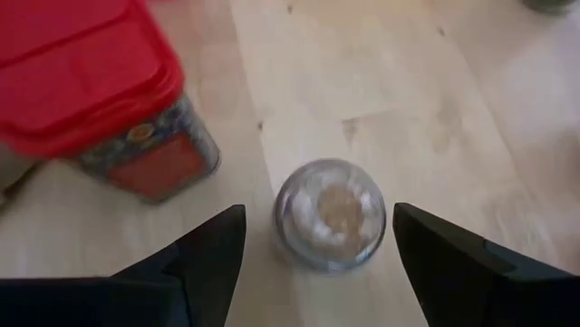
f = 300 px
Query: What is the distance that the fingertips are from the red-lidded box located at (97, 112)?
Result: 77 millimetres
